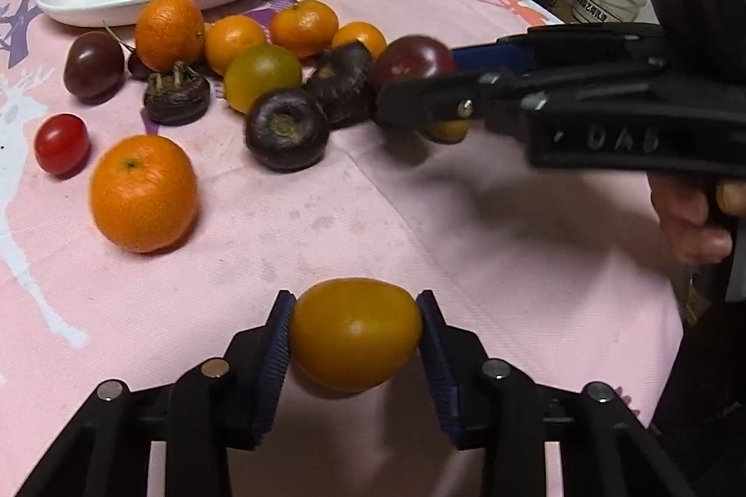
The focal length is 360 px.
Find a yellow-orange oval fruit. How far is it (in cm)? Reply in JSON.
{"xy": [354, 332], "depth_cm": 9.2}
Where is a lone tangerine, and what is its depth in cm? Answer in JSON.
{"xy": [143, 193], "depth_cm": 10.6}
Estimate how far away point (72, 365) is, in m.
0.094
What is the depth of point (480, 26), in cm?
29.3
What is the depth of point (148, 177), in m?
0.108
